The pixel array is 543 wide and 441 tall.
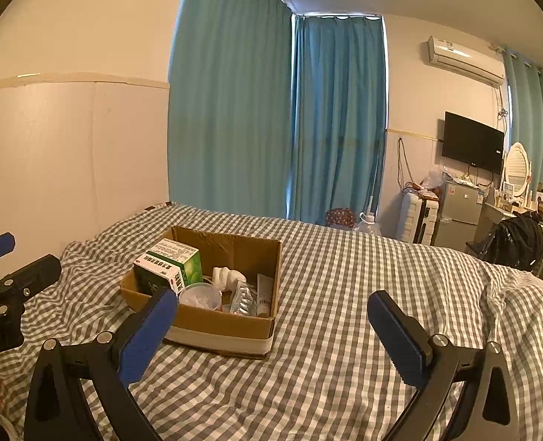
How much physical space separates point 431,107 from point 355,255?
6.591 feet

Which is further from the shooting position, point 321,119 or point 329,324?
point 321,119

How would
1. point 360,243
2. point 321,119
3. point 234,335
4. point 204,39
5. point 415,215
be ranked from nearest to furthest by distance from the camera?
point 234,335, point 360,243, point 204,39, point 415,215, point 321,119

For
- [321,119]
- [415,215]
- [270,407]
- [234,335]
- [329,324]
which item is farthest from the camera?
[321,119]

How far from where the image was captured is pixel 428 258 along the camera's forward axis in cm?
46.7

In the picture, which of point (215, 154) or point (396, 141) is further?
point (396, 141)

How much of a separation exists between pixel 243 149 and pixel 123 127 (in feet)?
3.461

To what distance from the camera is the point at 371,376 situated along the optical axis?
0.239 meters

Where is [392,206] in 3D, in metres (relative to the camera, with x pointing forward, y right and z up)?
(1.965, 1.159, 0.139)

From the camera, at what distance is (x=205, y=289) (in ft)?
1.053

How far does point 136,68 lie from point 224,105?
0.761 m

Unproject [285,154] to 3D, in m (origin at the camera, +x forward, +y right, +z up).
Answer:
(2.219, 0.135, 0.656)

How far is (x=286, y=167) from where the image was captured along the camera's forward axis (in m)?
2.275

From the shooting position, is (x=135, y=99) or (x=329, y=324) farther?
(x=135, y=99)

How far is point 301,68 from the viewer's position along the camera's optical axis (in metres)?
1.946

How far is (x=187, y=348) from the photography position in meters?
0.293

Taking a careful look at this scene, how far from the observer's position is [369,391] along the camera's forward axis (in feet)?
0.713

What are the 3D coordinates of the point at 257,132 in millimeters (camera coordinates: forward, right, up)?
(1738, -109, 706)

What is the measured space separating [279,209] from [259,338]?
2.071 metres

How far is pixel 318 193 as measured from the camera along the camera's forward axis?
2249 mm

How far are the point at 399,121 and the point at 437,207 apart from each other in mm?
889

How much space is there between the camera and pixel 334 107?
1.957m

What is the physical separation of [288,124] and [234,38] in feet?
3.521
